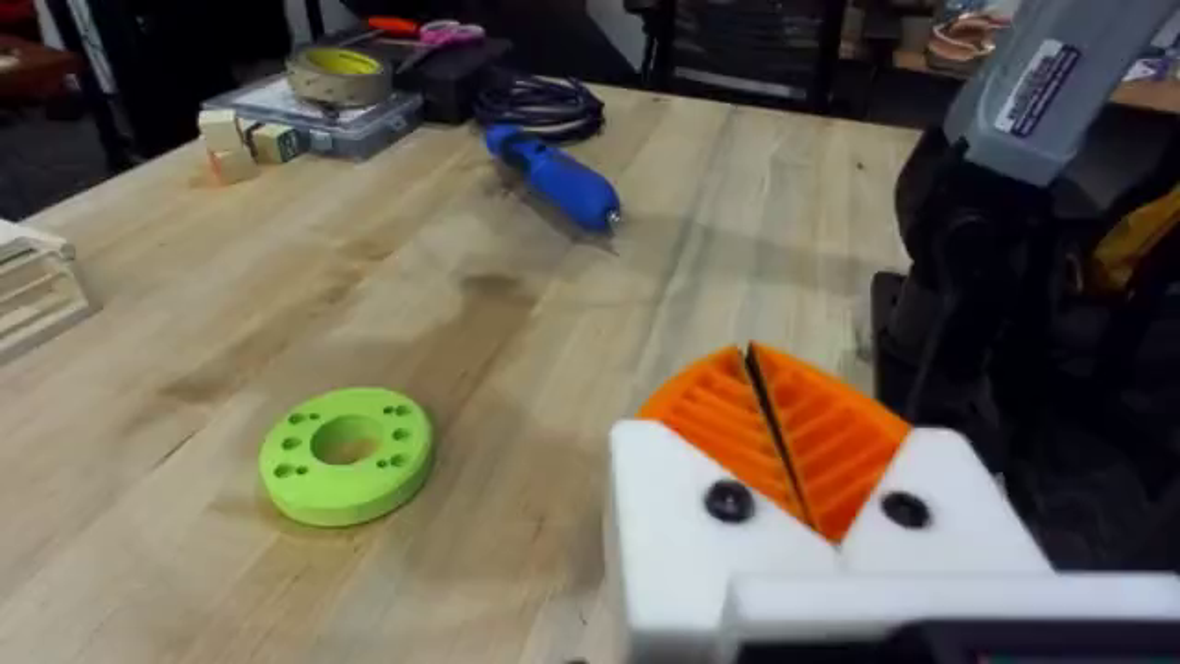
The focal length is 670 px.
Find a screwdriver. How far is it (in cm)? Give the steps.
Position in the image: (563, 181)
Edge pixels: (540, 192), (569, 157)
Apparent span = √((569 - 540)² + (192 - 157)²) = 45 px
True span ≈ 4.2 cm
Depth = focal length · true span / apparent span = 670 · 4.2 / 45 = 62.5 cm
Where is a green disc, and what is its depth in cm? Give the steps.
Position in the image: (345, 454)
Edge pixels: (260, 456), (430, 456)
Apparent span = 430 - 260 = 170 px
True span ≈ 8.7 cm
Depth = focal length · true span / apparent span = 670 · 8.7 / 170 = 34.3 cm
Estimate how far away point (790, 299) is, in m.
0.524
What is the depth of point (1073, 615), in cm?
8.7
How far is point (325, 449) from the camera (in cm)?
37.0
